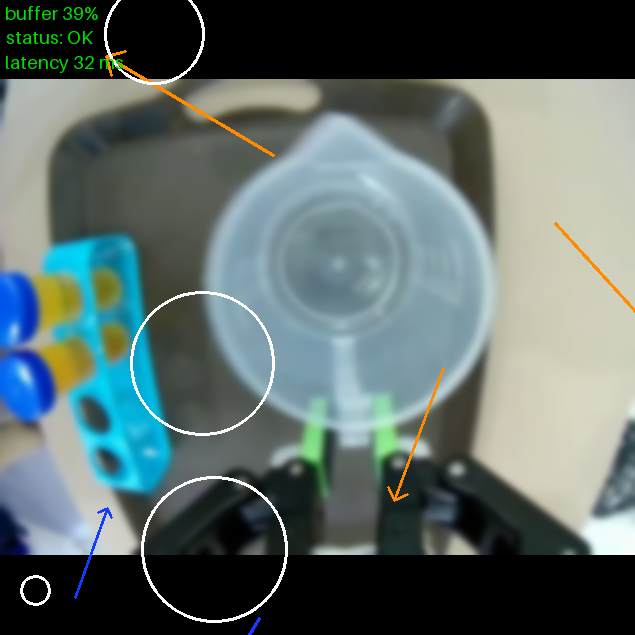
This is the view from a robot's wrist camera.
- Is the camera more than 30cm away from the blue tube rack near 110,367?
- No.
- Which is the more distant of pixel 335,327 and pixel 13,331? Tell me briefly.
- Pixel 335,327 is further.
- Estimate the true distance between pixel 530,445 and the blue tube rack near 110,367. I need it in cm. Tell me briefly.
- About 33.3cm.
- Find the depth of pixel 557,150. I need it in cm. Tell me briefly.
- It's roughly 20.6cm from the lens.
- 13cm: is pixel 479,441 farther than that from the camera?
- Yes.
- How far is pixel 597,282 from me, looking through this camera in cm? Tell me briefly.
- 23.3cm, roughly.
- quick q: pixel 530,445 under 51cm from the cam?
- Yes.
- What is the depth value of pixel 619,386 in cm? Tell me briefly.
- That's 26.0cm.
